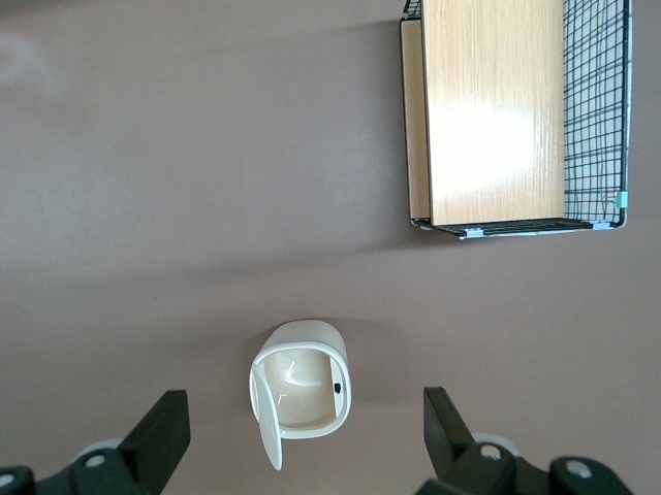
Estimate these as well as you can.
Side offset from my fingertips to the lid in meters?
Answer:
Left 0.072 m.
How far do I need to slide sideways to line up with the trash can in meters?
Answer:
Left 0.038 m.
What's the approach-axis offset to the lid from the fingertips in meters?
Answer:
0.309 m.
What forward distance along the gripper's axis separates the fingertips from the trash can in meters?
Answer:
0.352 m.
